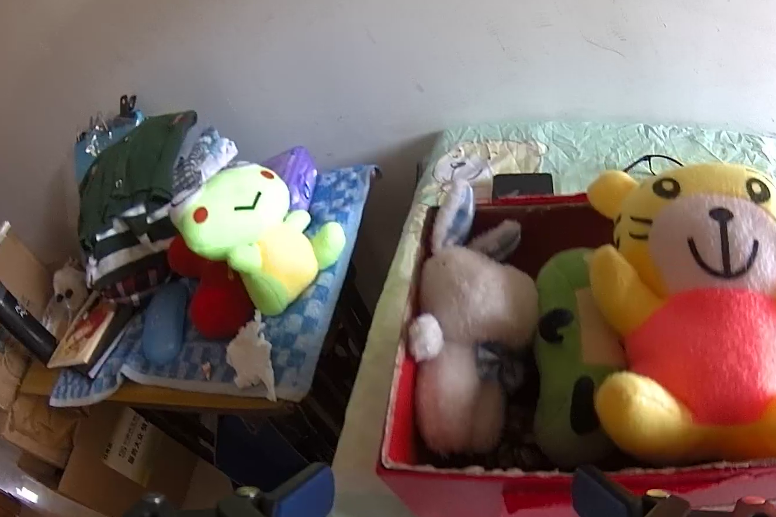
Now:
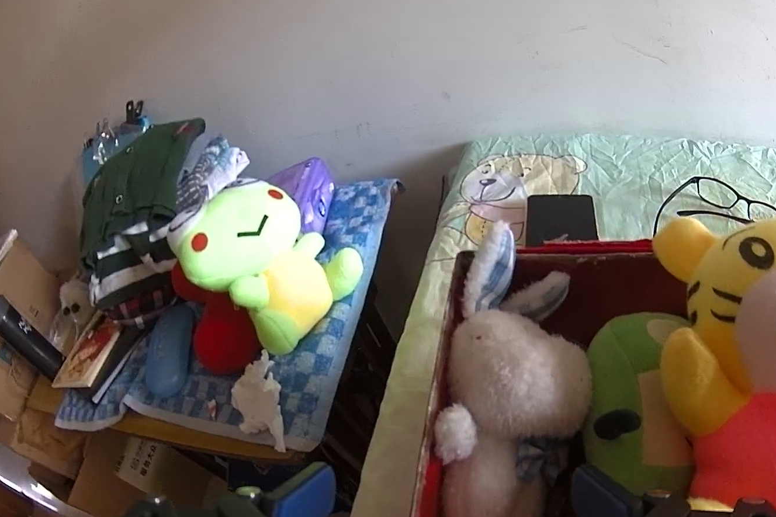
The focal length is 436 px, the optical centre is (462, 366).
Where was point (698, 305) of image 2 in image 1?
[620, 232]
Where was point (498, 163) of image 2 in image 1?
[468, 148]
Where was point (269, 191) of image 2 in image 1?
[261, 172]
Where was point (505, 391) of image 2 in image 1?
[465, 300]
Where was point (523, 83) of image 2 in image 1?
[491, 76]
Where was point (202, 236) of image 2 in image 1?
[203, 210]
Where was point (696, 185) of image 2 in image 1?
[648, 162]
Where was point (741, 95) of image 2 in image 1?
[694, 82]
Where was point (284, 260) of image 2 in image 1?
[275, 232]
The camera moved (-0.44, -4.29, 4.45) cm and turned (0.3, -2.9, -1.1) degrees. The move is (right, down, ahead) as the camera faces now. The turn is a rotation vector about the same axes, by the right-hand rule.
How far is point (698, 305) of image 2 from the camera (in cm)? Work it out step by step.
Same point in image 1: (620, 232)
Lens distortion: too large to triangulate
Depth by eye ≈ 16.5 cm
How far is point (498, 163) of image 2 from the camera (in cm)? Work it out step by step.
Same point in image 1: (468, 148)
Lens distortion: too large to triangulate
Depth by eye ≈ 51.8 cm
